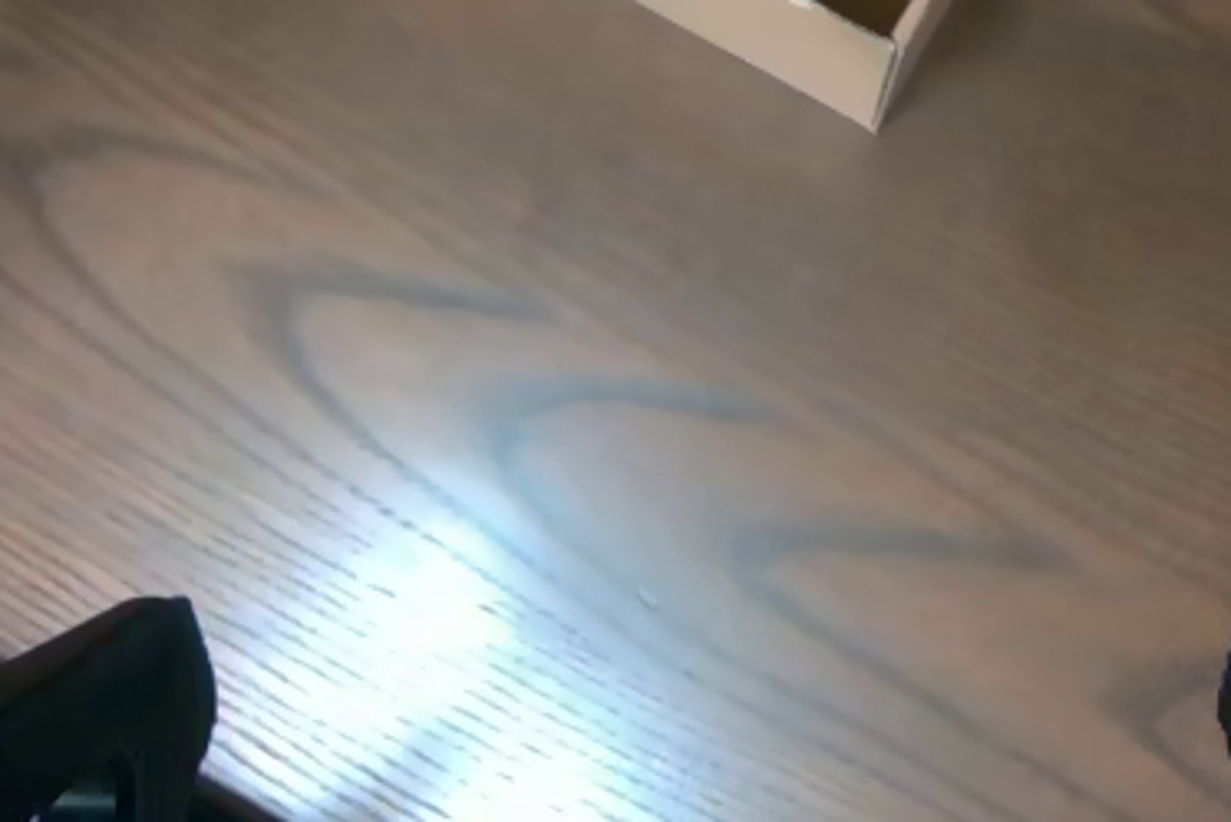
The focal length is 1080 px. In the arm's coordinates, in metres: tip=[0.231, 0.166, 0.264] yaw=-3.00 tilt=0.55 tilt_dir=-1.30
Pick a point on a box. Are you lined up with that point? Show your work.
Box: pixel (833, 24)
Going straight down, the gripper lands at: (776, 476)
Error right in the image ≈ 0.016 m
Error up in the image ≈ 0.122 m
Image right, in the arm's axes = (cos(yaw), sin(yaw)) = (cos(-3.00), sin(-3.00)) = (-0.990, -0.141)
Image up, in the arm's axes = (-sin(yaw), cos(yaw)) = (0.141, -0.990)
Move = error right × image right + error up × image up = 0.016 × (-0.990, -0.141) + 0.122 × (0.141, -0.990) = (0.001, -0.123) m
Target = tip + move = (0.231, 0.166) + (0.001, -0.123) = (0.232, 0.043) m
Length of the move = √(0.001² + (-0.123)²) = 0.123 m
Lined up (within 0.02 m)? 0.123 ≥ 0.02, so no
